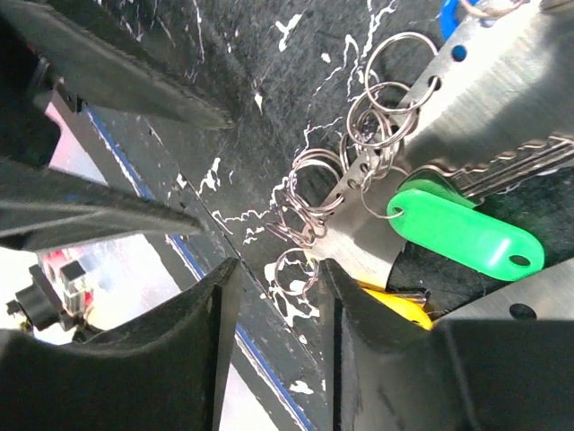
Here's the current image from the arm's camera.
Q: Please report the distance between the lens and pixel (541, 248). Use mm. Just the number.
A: 108
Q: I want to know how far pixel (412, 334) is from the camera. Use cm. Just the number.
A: 7.2
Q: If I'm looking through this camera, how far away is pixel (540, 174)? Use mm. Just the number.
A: 104
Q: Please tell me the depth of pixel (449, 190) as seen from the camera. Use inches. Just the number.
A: 4.8
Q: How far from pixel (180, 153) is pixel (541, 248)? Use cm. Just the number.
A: 19.7
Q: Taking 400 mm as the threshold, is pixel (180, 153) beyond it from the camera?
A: No.
